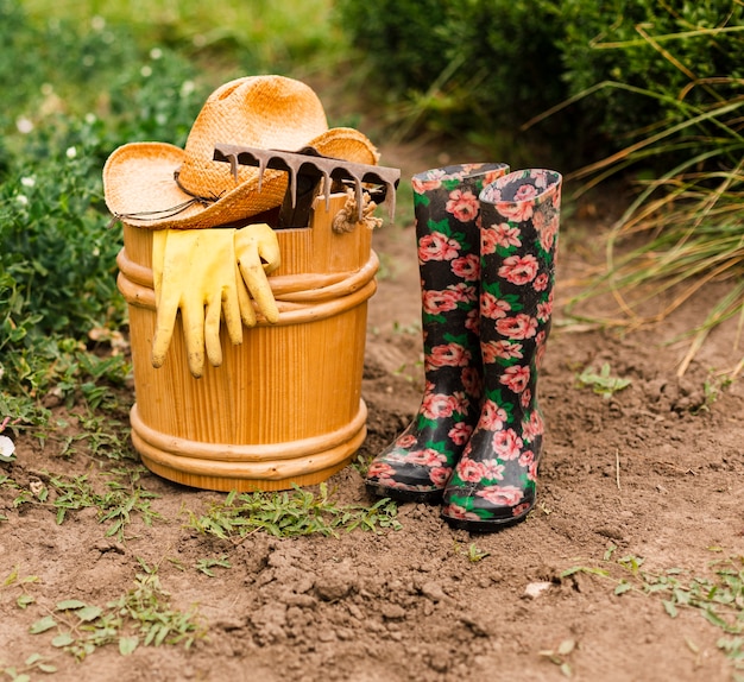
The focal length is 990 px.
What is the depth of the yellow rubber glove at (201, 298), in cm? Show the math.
Edges: (197, 229), (197, 376)
Actual span ≈ 30.9 cm
Span in pixels = 376 − 229 = 147 px
Distance = focal length × actual span / span in pixels = 990 × 30.9 / 147 = 208.1 cm
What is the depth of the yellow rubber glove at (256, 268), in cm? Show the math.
Edges: (255, 224), (269, 323)
Actual span ≈ 20.9 cm
Span in pixels = √((269 − 255)² + (323 − 224)²) = 100 px
Distance = focal length × actual span / span in pixels = 990 × 20.9 / 100 = 206.9 cm
